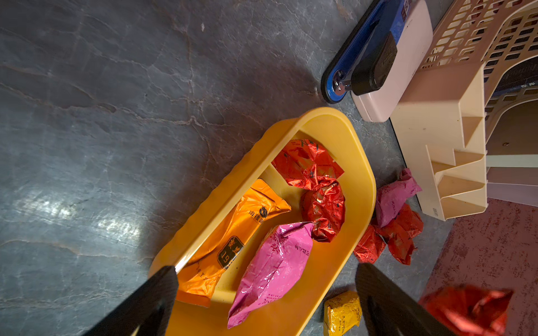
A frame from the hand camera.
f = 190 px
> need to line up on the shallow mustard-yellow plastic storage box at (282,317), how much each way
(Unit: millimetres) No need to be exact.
18 millimeters to the right and 151 millimeters down
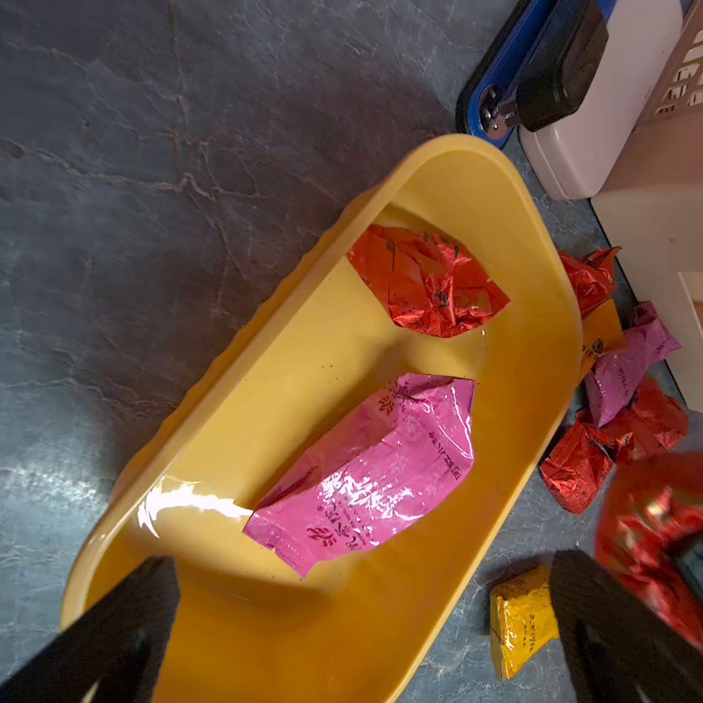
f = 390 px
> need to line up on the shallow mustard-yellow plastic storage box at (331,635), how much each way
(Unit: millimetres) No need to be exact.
18 millimeters to the left and 137 millimeters down
